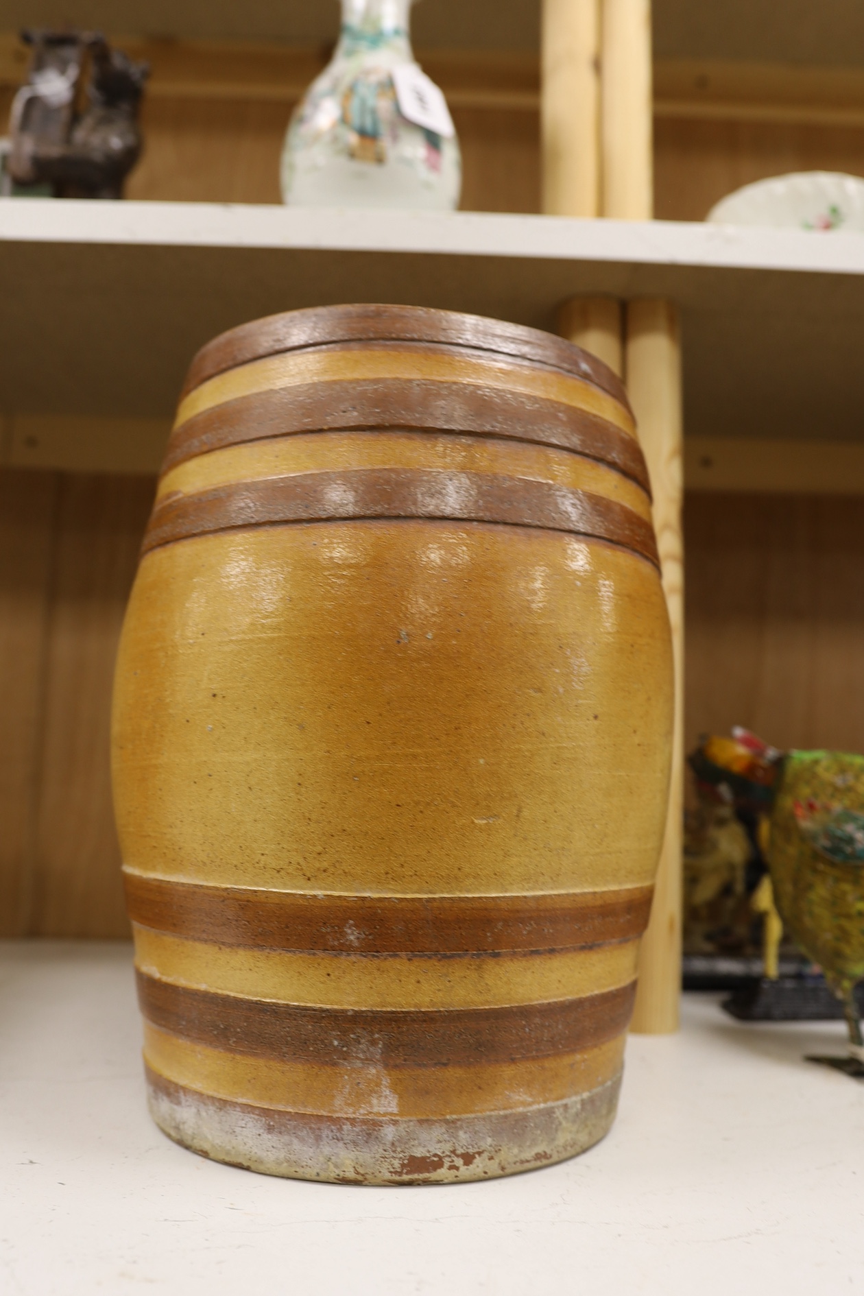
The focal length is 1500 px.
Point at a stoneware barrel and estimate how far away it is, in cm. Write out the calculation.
Pixel: (391, 747)
Endpoints: (378, 1181), (411, 313)
Size in the image = √((411 - 378)² + (1181 - 313)²) = 869 px
Actual size ≈ 34.9 cm
Distance from the camera = focal length · actual size / size in the image = 1500 · 34.9 / 869 = 60.2 cm
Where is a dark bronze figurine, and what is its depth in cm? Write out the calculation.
Pixel: (75, 123)
Endpoints: (71, 197), (81, 31)
Size in the image = √((81 - 71)² + (197 - 31)²) = 166 px
Actual size ≈ 10.4 cm
Distance from the camera = focal length · actual size / size in the image = 1500 · 10.4 / 166 = 94.0 cm
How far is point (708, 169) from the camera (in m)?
1.183
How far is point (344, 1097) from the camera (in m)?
0.588
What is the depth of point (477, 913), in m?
0.588
